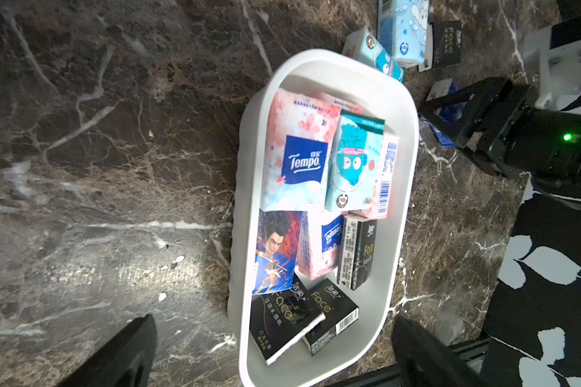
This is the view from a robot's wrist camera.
What's the offset between my fingertips and the white box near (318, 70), per axis of my own frame? Reply in plain English.
=> The gripper-frame move from the fingertips to the white box is 28 mm to the right, 88 mm up and 124 mm forward.
Which side of the fingers is the light-blue cartoon pack near (358, 137) on, and how far over? Reply in plain English.
=> The off-center distance of the light-blue cartoon pack near (358, 137) from the gripper centerline is 60 mm to the right.
How far does the arm still need to advance before the fingertips are even with the light-blue cartoon pack near (358, 137)? Reply in plain English.
=> Ignoring sideways offset, the light-blue cartoon pack near (358, 137) is ahead of the fingertips along the tool axis by 115 mm.
camera view, up or down, to get the fingers pointed at the light-blue cartoon pack near (358, 137)
Reply in plain English.
=> In my own camera frame, to point at the light-blue cartoon pack near (358, 137) I have to go up.
